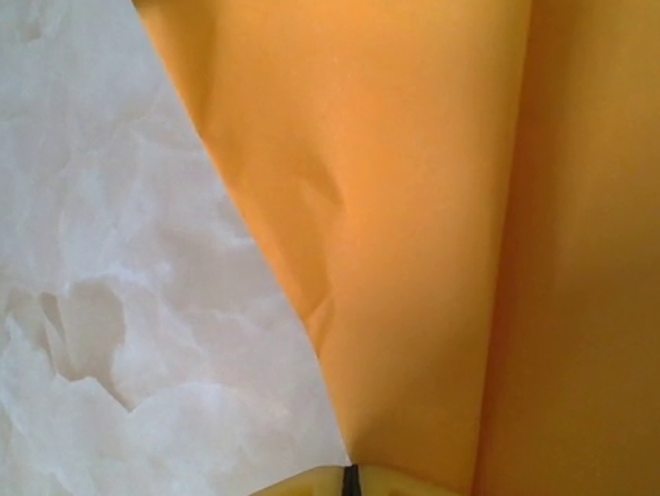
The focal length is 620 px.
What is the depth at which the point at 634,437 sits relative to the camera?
0.068 meters

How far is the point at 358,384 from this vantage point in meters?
0.091

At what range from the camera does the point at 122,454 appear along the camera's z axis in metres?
0.140

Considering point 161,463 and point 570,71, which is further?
point 161,463

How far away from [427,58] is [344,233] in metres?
0.027

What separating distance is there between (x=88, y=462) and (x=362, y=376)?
93 mm

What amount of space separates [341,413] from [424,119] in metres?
0.045

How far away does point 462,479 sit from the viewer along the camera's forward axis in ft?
0.269

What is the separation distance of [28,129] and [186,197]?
69 mm

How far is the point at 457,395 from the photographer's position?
0.267ft

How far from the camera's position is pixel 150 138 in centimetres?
12.8

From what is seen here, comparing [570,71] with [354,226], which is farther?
[354,226]

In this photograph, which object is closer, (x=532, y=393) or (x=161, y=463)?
(x=532, y=393)

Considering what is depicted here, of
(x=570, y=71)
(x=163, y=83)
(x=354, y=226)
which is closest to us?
(x=570, y=71)

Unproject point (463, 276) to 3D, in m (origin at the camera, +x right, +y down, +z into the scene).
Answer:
(0.017, 0.004, 0.080)

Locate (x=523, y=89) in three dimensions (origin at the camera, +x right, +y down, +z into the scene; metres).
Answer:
(0.023, -0.019, 0.074)

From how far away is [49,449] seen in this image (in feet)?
0.537

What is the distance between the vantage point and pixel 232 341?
114mm

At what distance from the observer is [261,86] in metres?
0.106

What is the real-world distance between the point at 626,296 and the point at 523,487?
2.8 centimetres

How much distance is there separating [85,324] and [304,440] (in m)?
0.072

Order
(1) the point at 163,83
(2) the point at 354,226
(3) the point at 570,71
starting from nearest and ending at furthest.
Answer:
(3) the point at 570,71 → (2) the point at 354,226 → (1) the point at 163,83

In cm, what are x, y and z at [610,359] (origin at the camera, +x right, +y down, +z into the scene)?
(3.2, 1.3, 6.9)
